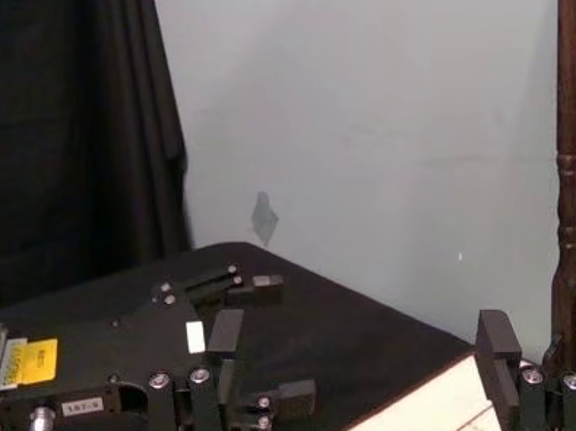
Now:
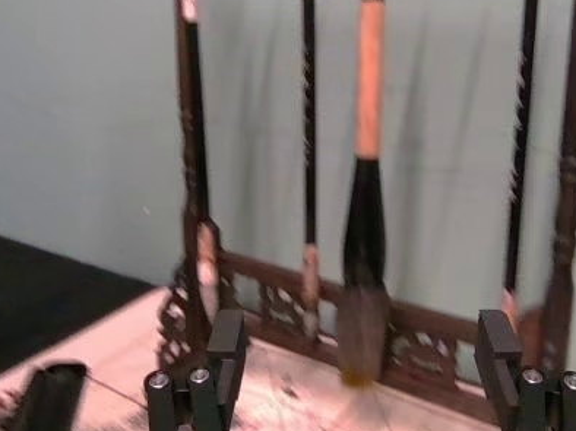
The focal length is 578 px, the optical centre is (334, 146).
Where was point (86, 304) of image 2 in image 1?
[398, 359]
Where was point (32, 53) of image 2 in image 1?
[336, 81]
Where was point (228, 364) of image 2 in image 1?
on the gripper
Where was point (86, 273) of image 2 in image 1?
[390, 319]
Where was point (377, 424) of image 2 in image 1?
out of view
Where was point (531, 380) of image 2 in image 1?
on the gripper
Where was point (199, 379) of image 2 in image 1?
on the gripper
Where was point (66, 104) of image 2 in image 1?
[370, 134]
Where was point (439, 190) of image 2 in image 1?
out of view
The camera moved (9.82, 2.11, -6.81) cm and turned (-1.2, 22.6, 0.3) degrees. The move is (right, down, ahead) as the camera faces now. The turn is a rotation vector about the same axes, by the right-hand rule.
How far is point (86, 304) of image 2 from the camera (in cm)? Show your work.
Match in image 1: (398, 359)
Lens distortion: small
Without the rotation = (398, 359) rotated by (1.2, -22.6, -0.3) degrees = (167, 353)
Disparity in x = 167 - 86 = 81 px
Pixels from centre = 167 - 334 = -167 px
Depth = (focal length × move right - pixels from centre × move ahead) / disparity = (578 × 9.82 - (-167) × (-6.81)) / 81 = (5675.96 - 1137.27) / 81 = 4538.69 / 81 = 56.0 cm
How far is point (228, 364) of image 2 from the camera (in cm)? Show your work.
Match in image 1: it moves with the camera, so can't triangulate
Estimated depth ≈ 14.4 cm
